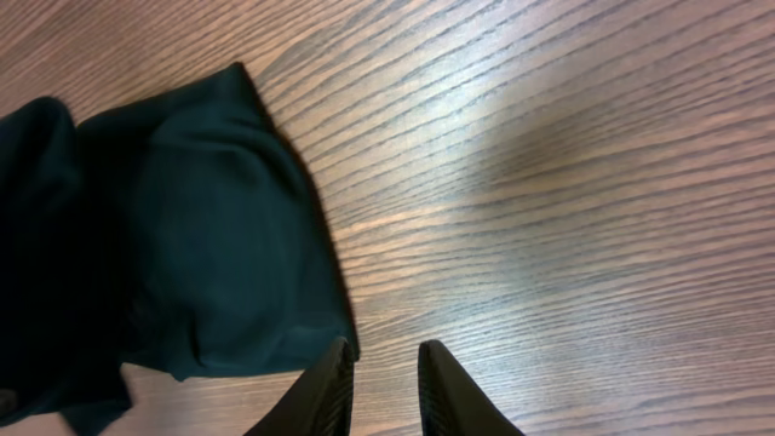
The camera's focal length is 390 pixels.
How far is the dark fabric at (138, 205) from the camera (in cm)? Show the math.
Real size ~ 23.5 cm
Edges: (116, 109), (178, 380)
Apparent size = sqrt((178 - 116)**2 + (380 - 109)**2) = 278 px
Depth = focal length * real size / apparent size = 390 * 23.5 / 278 = 33.0 cm
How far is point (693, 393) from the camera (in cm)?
23.8
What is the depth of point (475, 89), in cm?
21.9
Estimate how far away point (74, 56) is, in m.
0.29
